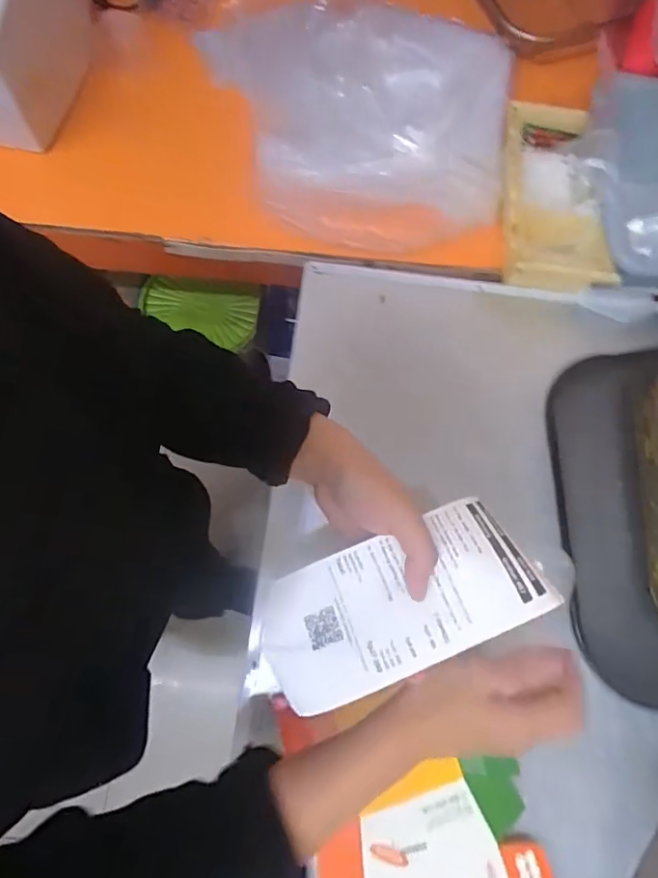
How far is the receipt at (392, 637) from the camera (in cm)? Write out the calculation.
Edges: (266, 664), (518, 547)
Actual span ~ 16.9 cm
Span in pixels = sqrt((518 - 266)**2 + (664 - 547)**2) = 278 px
Focal length ~ 540 px
Depth = focal length * actual span / span in pixels = 540 * 16.9 / 278 = 32.8 cm
